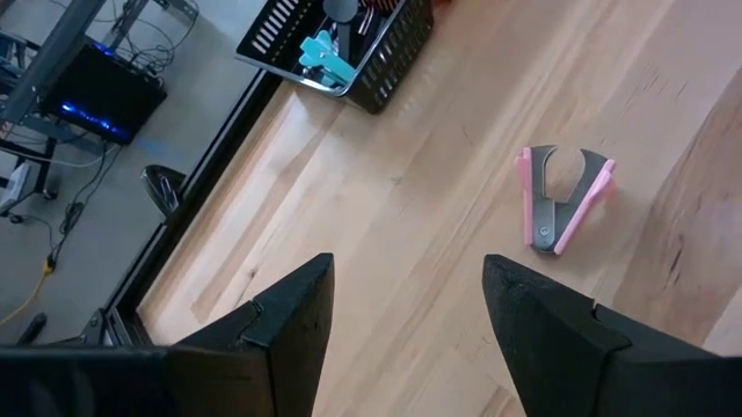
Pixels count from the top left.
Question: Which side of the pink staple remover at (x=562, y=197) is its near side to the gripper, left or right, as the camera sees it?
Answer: Left.

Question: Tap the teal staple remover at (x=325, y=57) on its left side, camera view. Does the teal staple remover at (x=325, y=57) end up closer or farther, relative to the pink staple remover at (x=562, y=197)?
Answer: Closer.

